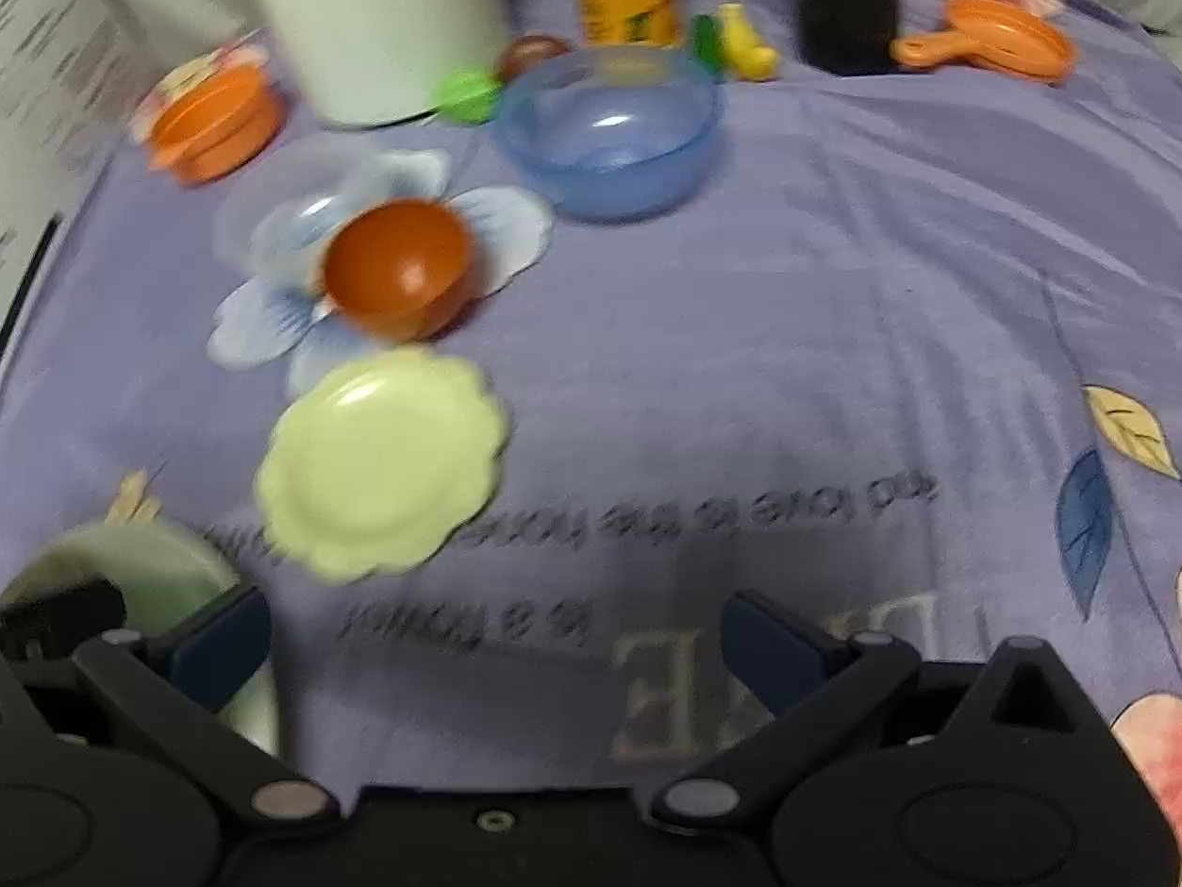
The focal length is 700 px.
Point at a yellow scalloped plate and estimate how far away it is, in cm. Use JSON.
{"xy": [385, 455], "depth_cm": 25.7}
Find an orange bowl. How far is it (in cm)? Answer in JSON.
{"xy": [401, 272], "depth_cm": 29.3}
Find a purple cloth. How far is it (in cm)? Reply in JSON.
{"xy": [809, 387], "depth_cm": 23.2}
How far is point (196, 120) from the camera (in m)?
0.442
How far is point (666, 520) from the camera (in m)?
0.221
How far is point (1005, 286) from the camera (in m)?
0.227
